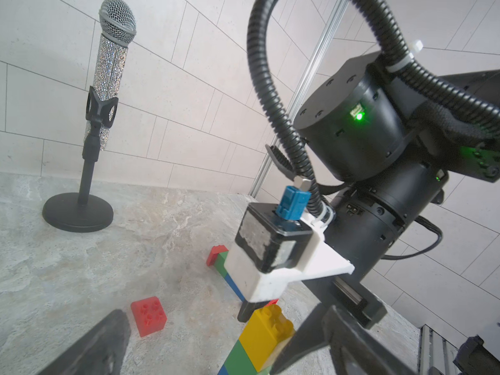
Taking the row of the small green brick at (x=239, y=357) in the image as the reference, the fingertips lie above it.
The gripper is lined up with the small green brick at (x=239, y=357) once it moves 0 inches to the right and 6 inches down.
